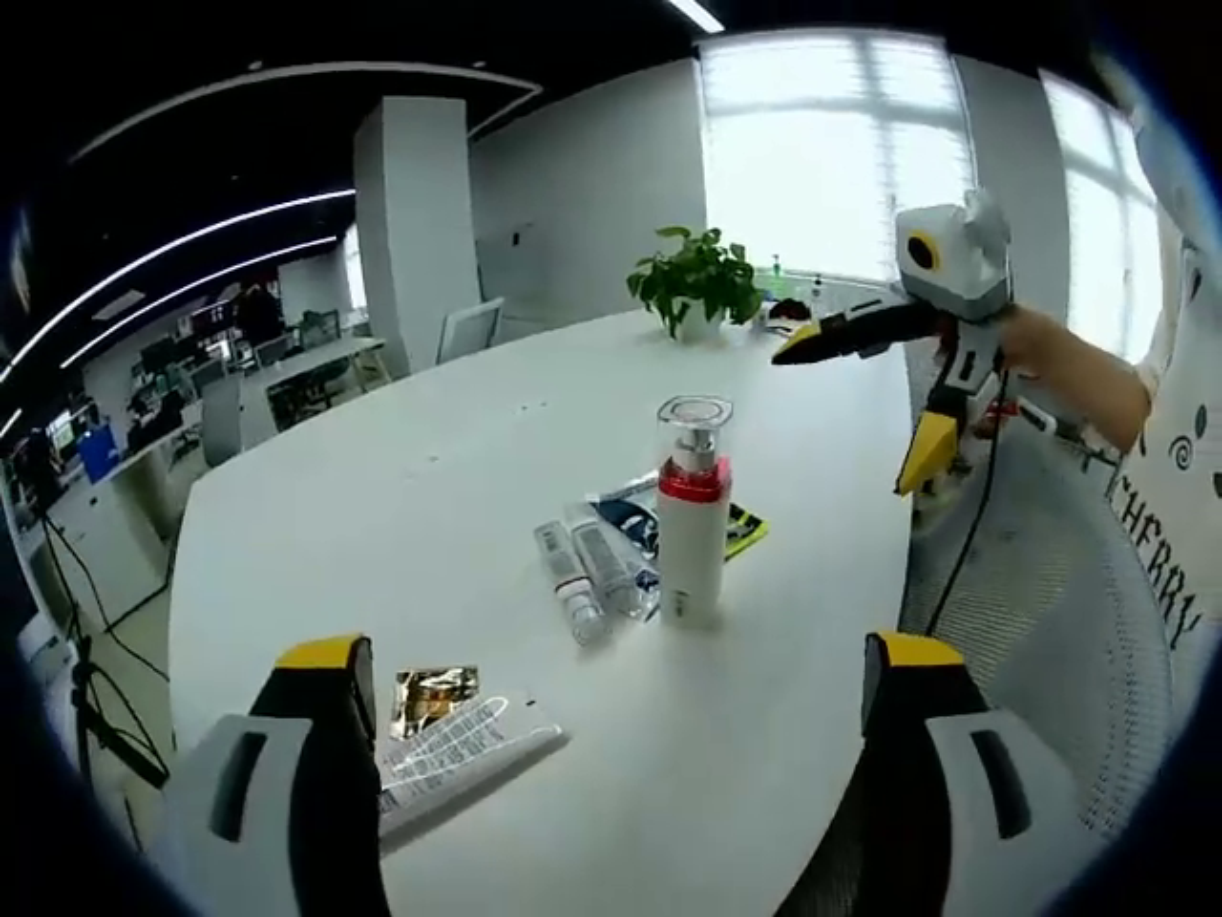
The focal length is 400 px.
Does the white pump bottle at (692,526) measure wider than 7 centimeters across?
no

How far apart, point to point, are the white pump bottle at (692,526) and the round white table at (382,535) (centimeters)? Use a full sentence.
Taking depth into account, the white pump bottle at (692,526) and the round white table at (382,535) are 35.2 centimeters apart.

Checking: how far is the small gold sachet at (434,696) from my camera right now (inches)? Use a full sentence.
From where the picture was taken, the small gold sachet at (434,696) is about 8.8 inches away.

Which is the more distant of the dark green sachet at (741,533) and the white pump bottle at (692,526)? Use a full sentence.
Out of the dark green sachet at (741,533) and the white pump bottle at (692,526), the one further from the camera is the dark green sachet.

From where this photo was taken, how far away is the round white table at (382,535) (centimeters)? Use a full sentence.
The estimated depth of the round white table at (382,535) from the camera is 39.1 centimeters.

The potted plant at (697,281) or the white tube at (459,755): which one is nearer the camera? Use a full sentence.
Checking the potted plant at (697,281) against the white tube at (459,755), the one with less depth is the white tube.

